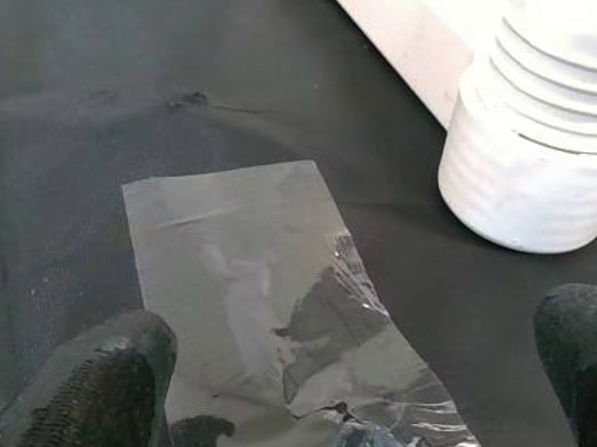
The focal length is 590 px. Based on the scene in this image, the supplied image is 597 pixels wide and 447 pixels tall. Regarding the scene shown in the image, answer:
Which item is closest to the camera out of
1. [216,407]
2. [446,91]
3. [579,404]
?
[579,404]

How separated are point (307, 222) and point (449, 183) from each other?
1.78 inches

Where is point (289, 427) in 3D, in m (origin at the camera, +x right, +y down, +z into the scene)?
(-0.002, 0.042, 0.119)

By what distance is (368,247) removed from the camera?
170 mm

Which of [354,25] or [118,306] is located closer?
[118,306]

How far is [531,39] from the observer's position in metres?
0.134

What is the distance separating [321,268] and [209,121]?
0.080 m

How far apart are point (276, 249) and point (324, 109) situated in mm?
77

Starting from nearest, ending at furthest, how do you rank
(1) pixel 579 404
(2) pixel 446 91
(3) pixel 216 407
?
(1) pixel 579 404
(3) pixel 216 407
(2) pixel 446 91

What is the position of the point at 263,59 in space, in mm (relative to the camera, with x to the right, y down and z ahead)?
(-14, -67, 244)

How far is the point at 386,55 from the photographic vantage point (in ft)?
0.777

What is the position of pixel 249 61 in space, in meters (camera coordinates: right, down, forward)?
(-0.020, -0.066, 0.243)

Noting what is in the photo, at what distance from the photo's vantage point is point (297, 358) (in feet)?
0.439

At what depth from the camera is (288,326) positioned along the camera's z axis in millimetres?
142

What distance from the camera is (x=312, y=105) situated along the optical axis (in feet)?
0.730

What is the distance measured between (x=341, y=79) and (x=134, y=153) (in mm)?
88

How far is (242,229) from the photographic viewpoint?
6.65 inches

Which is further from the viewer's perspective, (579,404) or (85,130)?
(85,130)

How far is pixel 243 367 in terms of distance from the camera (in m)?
0.131

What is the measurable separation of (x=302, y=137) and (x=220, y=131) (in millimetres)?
29

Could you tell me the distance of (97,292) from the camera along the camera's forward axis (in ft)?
0.499

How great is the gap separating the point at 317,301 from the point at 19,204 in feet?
0.309

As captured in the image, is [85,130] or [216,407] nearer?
[216,407]
